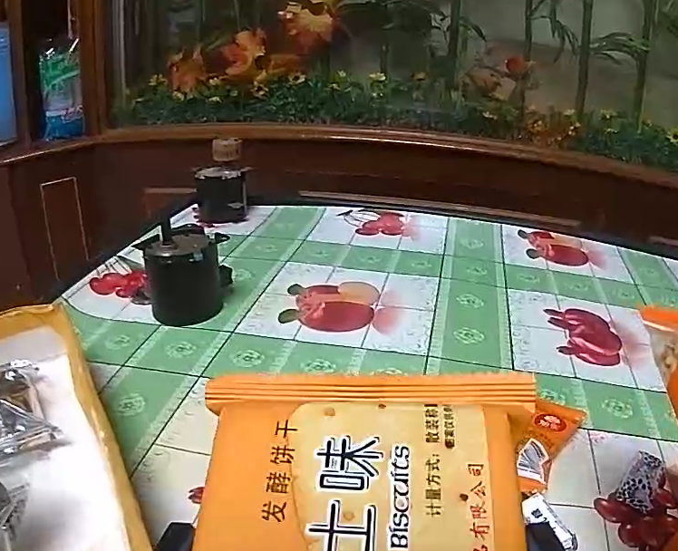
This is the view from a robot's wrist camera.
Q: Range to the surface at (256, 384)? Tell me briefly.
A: In camera coordinates, the surface at (256, 384) has a depth of 133mm.
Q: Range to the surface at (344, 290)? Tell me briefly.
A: In camera coordinates, the surface at (344, 290) has a depth of 475mm.
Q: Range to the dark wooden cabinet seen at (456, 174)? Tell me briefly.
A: In camera coordinates, the dark wooden cabinet seen at (456, 174) has a depth of 1267mm.
